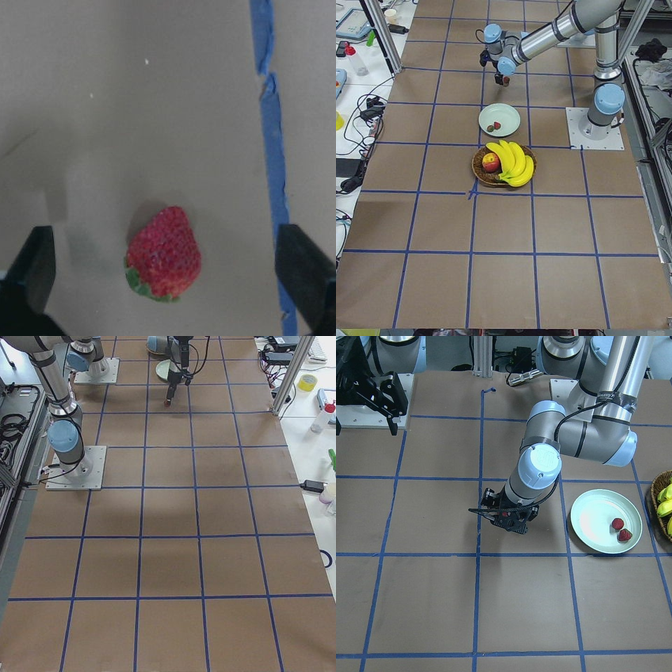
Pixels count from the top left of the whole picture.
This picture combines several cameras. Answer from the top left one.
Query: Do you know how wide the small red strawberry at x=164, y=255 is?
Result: 3.6 centimetres.
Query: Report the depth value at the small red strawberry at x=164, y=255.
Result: 15.1 centimetres.
